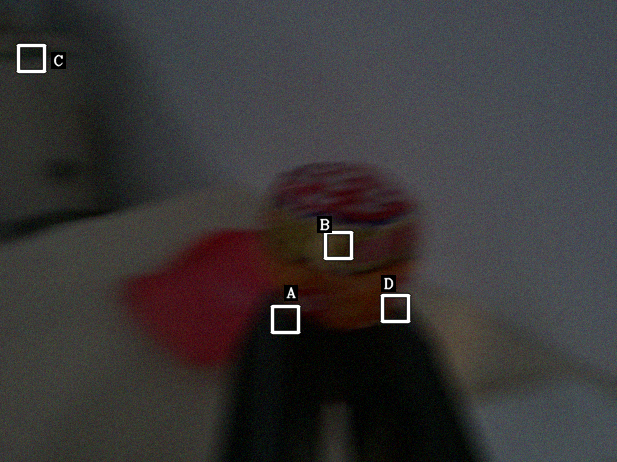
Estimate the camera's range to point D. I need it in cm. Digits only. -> 7.0
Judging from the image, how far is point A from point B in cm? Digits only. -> 1.7
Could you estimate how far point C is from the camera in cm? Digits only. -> 81.6
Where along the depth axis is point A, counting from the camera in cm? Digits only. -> 6.6
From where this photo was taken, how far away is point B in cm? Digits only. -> 5.9
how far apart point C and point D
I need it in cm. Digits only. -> 103.3
